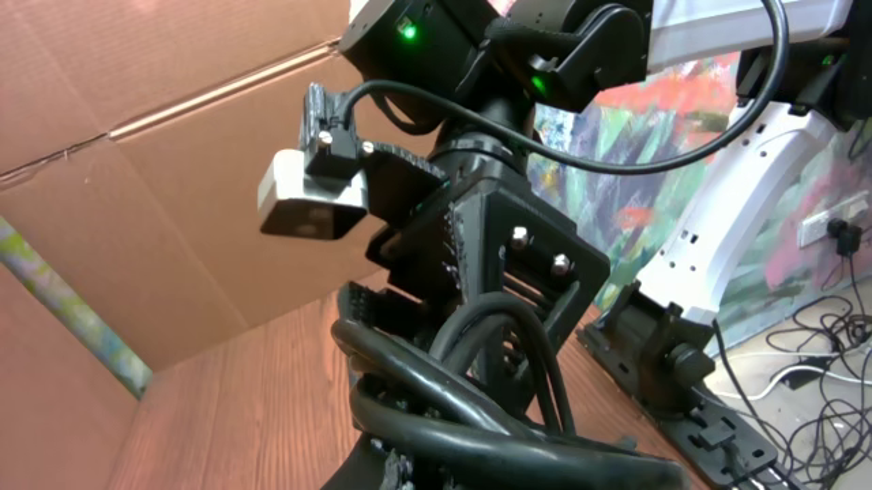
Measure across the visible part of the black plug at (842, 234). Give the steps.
Actual span ~ 10.5 cm
Edges: (838, 254), (846, 222)
Span in the image = sqrt((846 - 838)**2 + (254 - 222)**2) = 33 px
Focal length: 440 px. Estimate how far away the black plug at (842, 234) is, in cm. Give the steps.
Depth = focal length * actual span / span in the image = 440 * 10.5 / 33 = 140.0 cm
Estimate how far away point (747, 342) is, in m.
1.489
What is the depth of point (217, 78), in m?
0.713
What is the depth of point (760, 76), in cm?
37.0
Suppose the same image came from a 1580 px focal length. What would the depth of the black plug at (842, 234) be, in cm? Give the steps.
Depth = focal length * actual span / span in the image = 1580 * 10.5 / 33 = 502.7 cm
